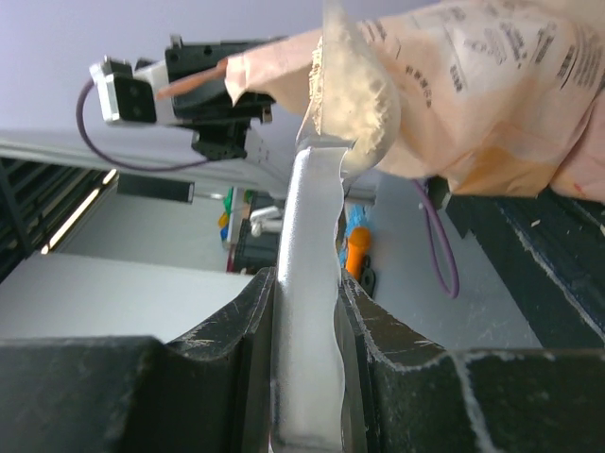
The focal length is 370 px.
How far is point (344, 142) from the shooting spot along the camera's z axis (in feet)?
0.522

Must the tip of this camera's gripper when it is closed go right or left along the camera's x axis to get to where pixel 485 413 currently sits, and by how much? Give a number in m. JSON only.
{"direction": "right", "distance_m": 0.016}

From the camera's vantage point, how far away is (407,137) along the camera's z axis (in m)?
0.224

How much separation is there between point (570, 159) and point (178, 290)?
9.038ft

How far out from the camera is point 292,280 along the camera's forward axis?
0.403ft

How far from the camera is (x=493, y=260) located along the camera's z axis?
37.1 centimetres

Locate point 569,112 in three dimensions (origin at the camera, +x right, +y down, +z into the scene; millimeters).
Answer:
(160, -74, 226)

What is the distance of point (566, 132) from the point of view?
0.758ft

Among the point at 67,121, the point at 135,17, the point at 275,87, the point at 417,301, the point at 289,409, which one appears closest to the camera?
the point at 289,409

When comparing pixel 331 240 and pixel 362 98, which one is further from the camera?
pixel 362 98

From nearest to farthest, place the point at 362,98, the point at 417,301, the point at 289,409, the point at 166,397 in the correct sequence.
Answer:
the point at 166,397, the point at 289,409, the point at 362,98, the point at 417,301

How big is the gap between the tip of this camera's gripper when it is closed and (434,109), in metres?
0.142

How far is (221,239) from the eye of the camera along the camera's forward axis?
11.373 ft

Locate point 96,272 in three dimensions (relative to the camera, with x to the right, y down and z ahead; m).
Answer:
(-1.547, 0.291, 2.678)

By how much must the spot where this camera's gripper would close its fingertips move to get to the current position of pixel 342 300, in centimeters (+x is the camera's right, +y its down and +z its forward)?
(1.1, 0.2, -4.1)

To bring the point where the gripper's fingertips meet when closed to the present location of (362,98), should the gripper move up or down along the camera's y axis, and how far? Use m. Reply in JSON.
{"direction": "up", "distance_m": 0.076}

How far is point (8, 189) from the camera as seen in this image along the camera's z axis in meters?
2.447

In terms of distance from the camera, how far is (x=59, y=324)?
230.8cm

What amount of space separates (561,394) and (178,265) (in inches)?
130.06

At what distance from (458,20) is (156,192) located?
1.055 meters

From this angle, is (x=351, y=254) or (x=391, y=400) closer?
(x=391, y=400)

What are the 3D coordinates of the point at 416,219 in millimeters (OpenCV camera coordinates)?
(166, -20, 579)

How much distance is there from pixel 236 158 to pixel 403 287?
0.328 meters

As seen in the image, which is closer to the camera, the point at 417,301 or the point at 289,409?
the point at 289,409

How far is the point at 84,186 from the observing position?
3427 millimetres

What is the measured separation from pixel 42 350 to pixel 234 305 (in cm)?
7.0

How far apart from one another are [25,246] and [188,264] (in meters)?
1.147
